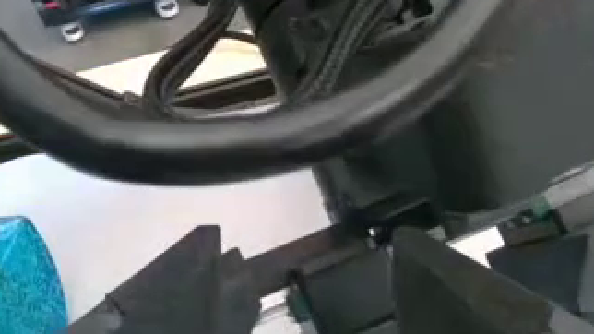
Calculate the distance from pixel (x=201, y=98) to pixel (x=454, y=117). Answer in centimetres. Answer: 44.5
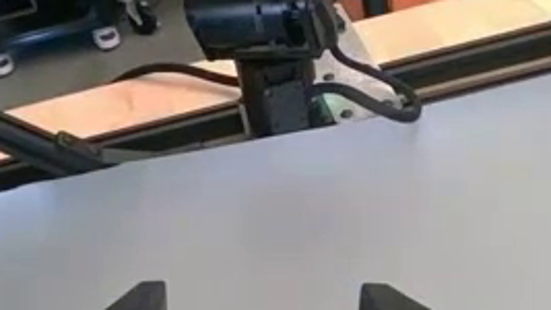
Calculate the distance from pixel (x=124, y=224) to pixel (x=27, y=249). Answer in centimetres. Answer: 7.2
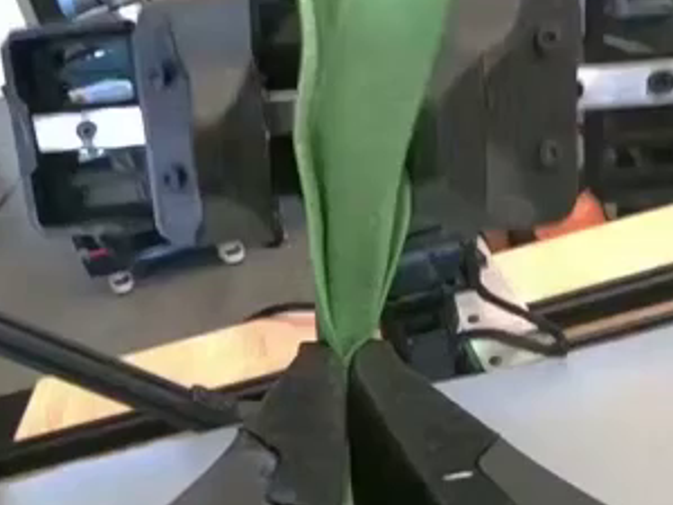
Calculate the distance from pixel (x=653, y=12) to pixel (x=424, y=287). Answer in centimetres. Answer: 31.9
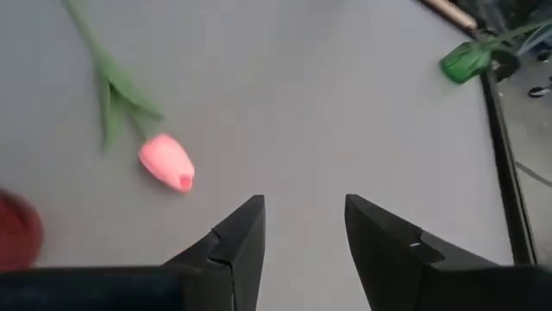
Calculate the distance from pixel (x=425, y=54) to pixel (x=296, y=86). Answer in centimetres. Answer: 34.1
